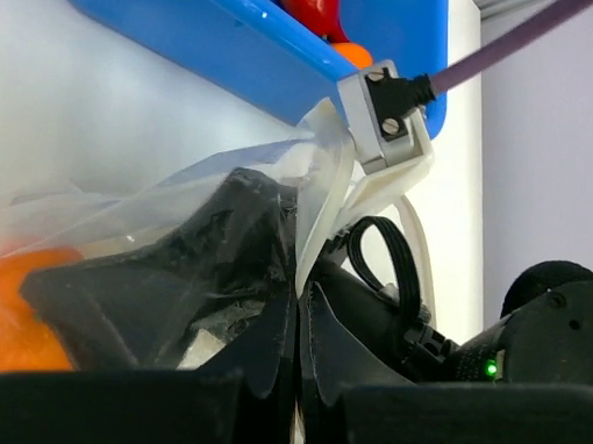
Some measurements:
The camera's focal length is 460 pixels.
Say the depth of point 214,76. 35 centimetres.
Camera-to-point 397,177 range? 17 centimetres.
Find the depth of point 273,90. 35 centimetres.
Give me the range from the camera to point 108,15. 29 centimetres.
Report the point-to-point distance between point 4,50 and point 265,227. 21 centimetres.
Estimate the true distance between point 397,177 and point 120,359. 12 centimetres.
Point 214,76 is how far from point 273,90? 5 centimetres.
